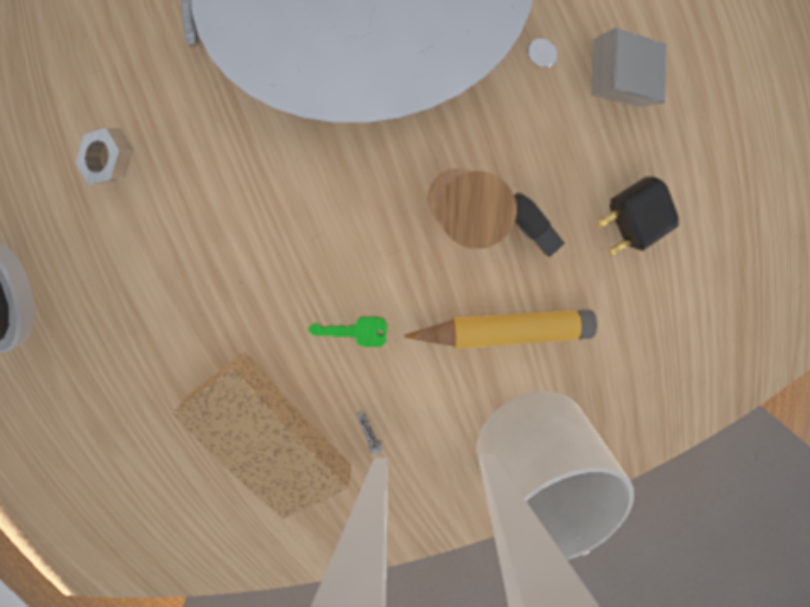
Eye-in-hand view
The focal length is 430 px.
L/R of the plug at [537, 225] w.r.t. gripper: Right.
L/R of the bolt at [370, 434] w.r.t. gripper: Left.
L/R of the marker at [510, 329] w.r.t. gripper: Right.
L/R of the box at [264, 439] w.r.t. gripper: Left.
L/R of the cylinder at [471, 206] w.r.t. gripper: Right.
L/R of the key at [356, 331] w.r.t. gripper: Left.
